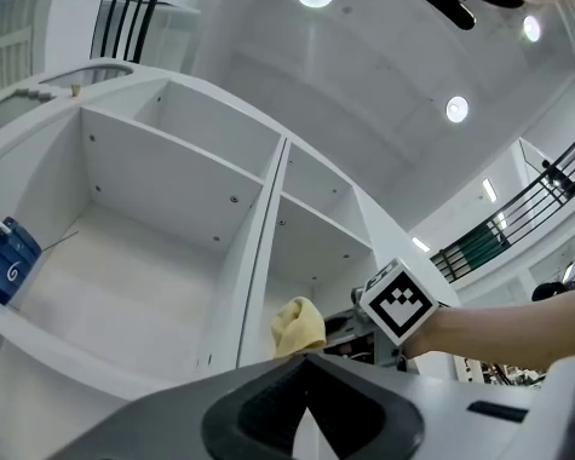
Not the pixel distance, the real one: how far is point [256, 265] from the cloth at [297, 327]?
Answer:
around 0.089m
Is it the case that point [289, 103] is closer to the camera than point [333, 339]?
Answer:
no
Please tell me the depth of the cloth at [297, 327] as seen from the camera.
Answer:
around 0.195m
How far is point [417, 305] from me, looking through this camera?
Answer:
around 0.149m
Say whether point [245, 293] is located less than 0.4m from the camera that shot this.
Answer:
yes
